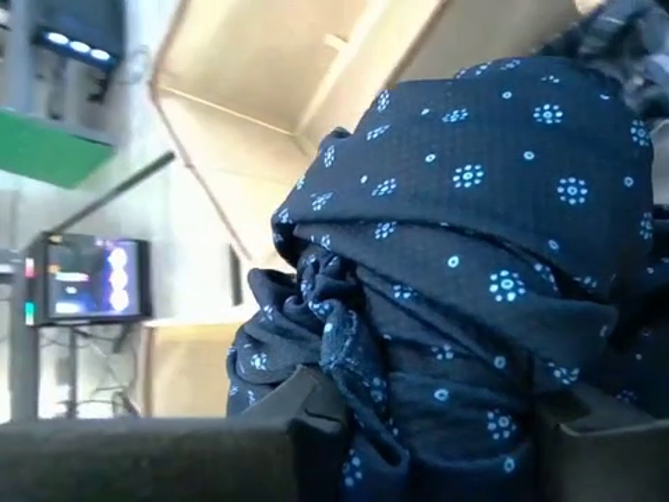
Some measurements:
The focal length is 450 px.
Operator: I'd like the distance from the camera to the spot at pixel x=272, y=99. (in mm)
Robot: Maybe 570 mm.
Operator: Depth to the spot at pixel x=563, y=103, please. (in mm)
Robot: I'd say 90 mm.
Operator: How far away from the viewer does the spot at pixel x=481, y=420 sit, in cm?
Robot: Close to 7.1 cm.
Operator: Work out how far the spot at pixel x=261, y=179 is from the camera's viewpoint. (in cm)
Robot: Estimated at 47.2 cm.
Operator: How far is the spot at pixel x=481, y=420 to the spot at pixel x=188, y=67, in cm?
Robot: roughly 50.9 cm
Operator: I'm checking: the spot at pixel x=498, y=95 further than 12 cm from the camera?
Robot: no
